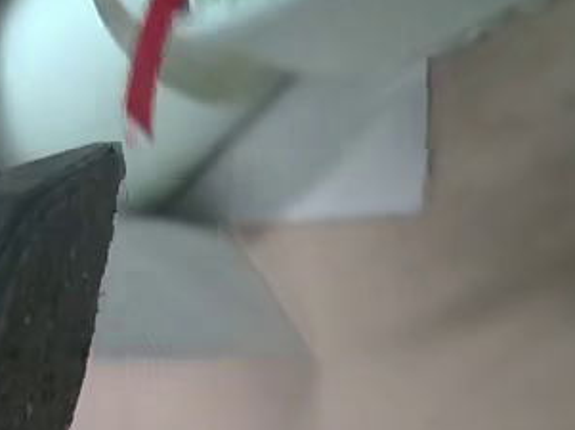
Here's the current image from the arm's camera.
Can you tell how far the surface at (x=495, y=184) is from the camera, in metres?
0.151 metres

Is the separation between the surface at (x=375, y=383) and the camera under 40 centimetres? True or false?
True

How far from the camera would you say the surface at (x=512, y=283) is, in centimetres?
14.5 centimetres

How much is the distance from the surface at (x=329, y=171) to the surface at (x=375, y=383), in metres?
0.054 metres

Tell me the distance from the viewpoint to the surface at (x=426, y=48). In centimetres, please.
9.6 centimetres

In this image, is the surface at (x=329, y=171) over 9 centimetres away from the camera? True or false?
True

